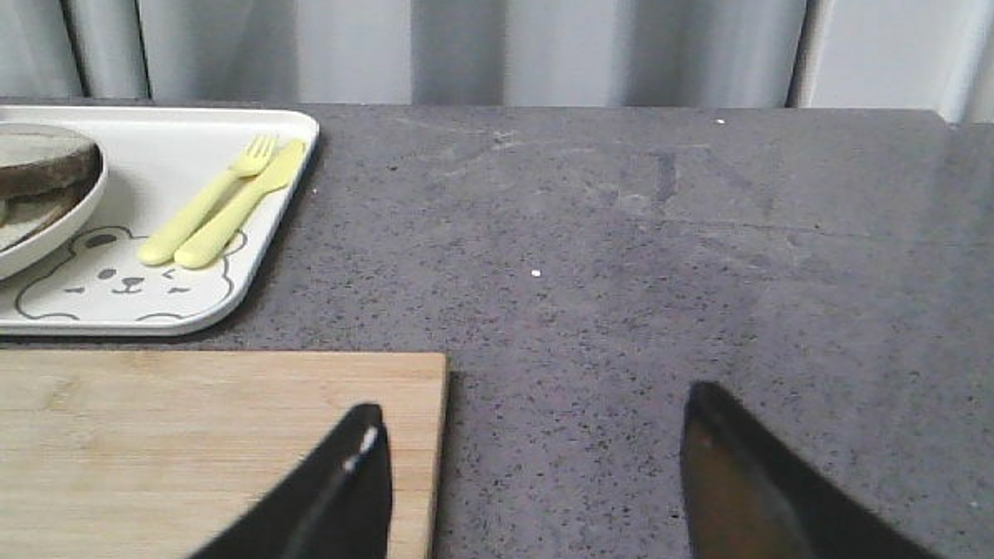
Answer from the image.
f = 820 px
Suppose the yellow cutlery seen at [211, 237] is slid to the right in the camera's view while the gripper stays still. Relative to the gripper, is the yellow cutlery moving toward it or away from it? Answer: Toward it
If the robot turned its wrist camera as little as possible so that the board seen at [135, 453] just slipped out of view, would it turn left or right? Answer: Right
